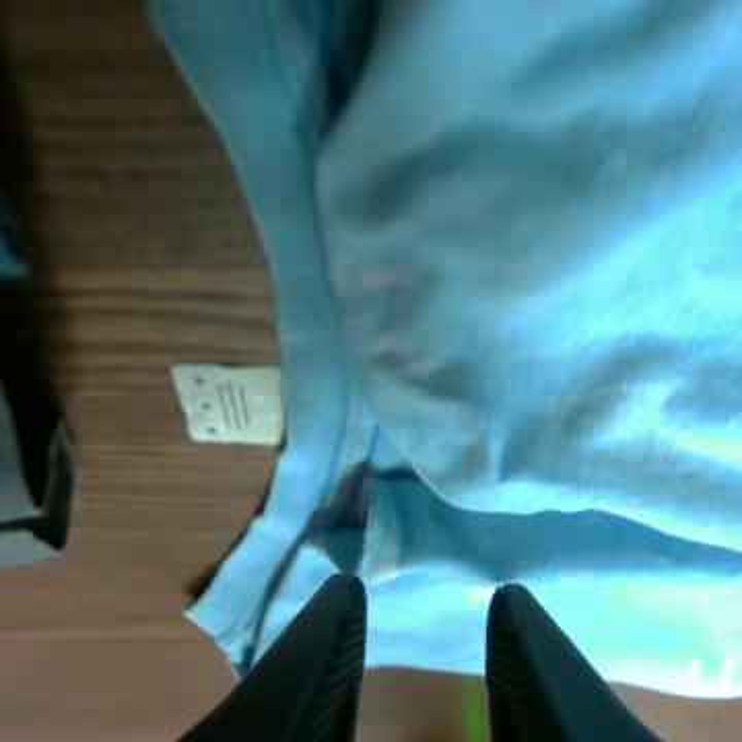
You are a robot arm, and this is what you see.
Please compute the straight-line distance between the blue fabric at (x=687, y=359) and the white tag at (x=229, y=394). About 0.10 m
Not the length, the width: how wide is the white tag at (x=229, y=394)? About 0.02 m
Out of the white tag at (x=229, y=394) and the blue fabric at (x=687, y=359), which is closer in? The blue fabric
